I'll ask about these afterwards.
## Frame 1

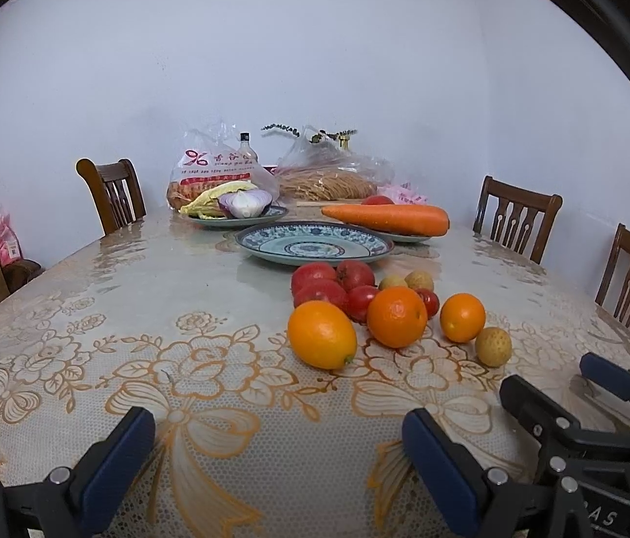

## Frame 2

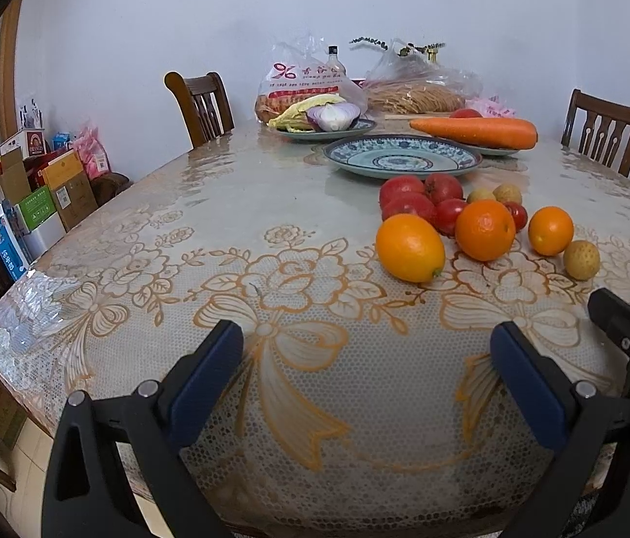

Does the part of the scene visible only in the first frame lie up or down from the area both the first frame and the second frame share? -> up
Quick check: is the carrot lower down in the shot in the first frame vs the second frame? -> yes
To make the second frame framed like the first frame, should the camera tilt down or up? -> up
